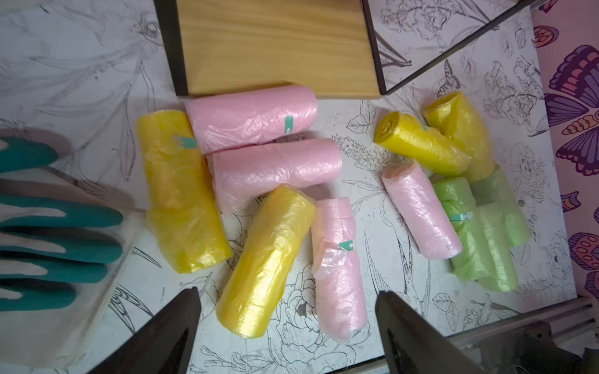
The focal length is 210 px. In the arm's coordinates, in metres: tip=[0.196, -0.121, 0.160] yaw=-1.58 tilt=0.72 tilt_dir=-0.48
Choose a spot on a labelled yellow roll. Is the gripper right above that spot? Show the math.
Labelled yellow roll: pixel (416, 142)
Where the gripper would land: (245, 257)
Error right in the picture: about 0.234 m
Error up in the picture: about 0.134 m
Picture right, in the arm's axes = (cos(yaw), sin(yaw)) = (cos(-1.58), sin(-1.58)) = (-0.009, -1.000)
Picture up, in the arm's axes = (-sin(yaw), cos(yaw)) = (1.000, -0.009)
Move = error right * picture right + error up * picture up = 0.234 * (-0.009, -1.000) + 0.134 * (1.000, -0.009) = (0.132, -0.235) m
Goal = tip + move = (0.196, -0.121) + (0.132, -0.235) = (0.328, -0.356) m
Length of the move = sqrt(0.132^2 + (-0.235)^2) = 0.270 m
Lined up (within 0.02 m)? 0.270 >= 0.02, so no
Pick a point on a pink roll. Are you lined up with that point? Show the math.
Pink roll: pixel (244, 118)
Where the gripper would land: (245, 257)
Error right in the picture: about -0.006 m
Error up in the picture: about 0.130 m
Picture right, in the arm's axes = (cos(yaw), sin(yaw)) = (cos(-1.58), sin(-1.58)) = (-0.009, -1.000)
Picture up, in the arm's axes = (-sin(yaw), cos(yaw)) = (1.000, -0.009)
Move = error right * picture right + error up * picture up = -0.006 * (-0.009, -1.000) + 0.130 * (1.000, -0.009) = (0.130, 0.005) m
Goal = tip + move = (0.196, -0.121) + (0.130, 0.005) = (0.326, -0.116) m
Length of the move = sqrt(0.130^2 + 0.005^2) = 0.130 m
Lined up (within 0.02 m)? 0.130 >= 0.02, so no
